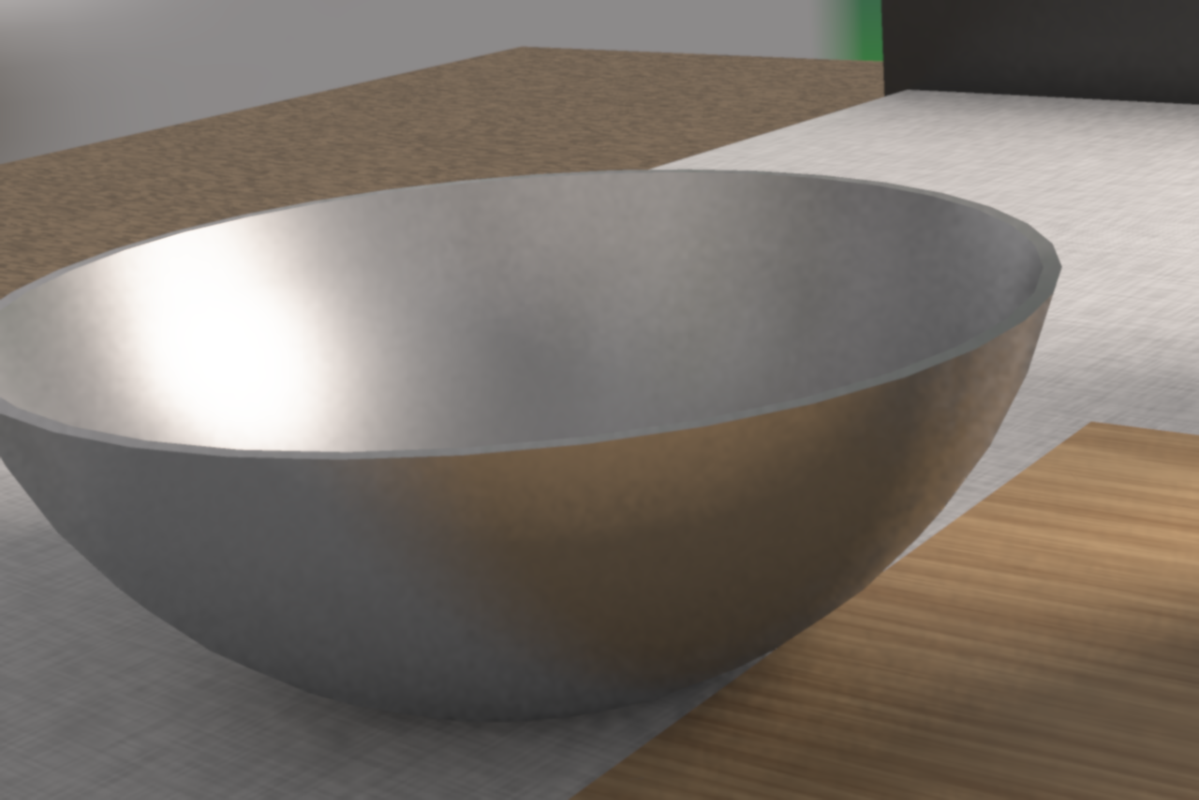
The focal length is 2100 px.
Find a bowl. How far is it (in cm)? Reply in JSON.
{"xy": [519, 358], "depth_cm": 43.9}
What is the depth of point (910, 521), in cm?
31.7
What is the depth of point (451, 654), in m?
0.299
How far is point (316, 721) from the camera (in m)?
0.346
